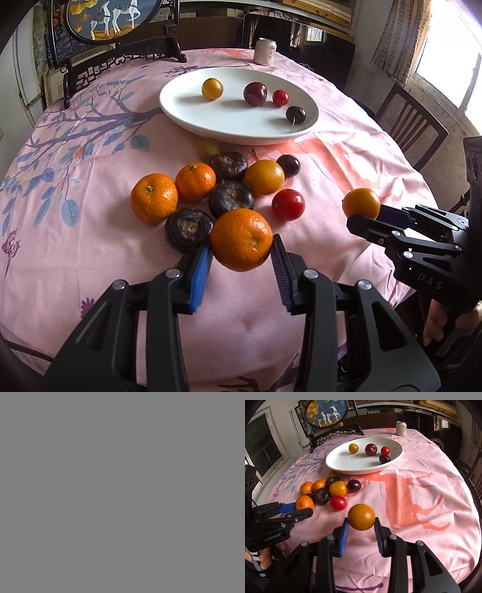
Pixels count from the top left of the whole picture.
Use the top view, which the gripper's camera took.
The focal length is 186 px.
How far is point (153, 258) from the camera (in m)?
0.137
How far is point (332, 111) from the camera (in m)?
0.330
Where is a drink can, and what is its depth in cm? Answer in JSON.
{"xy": [265, 52], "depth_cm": 44.3}
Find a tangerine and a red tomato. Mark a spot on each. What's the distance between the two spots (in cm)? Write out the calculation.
Tangerine: pixel (241, 240), depth ≈ 10.1 cm
Red tomato: pixel (288, 204), depth ≈ 15.9 cm
Offset in the image plane ≈ 4.4 cm
Depth offset = 15.9 - 10.1 = 5.8 cm
Straight-line distance = √(offset in the image plane² + depth offset²) = √(4.4² + 5.8²) = 7.3 cm
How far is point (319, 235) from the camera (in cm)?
16.9
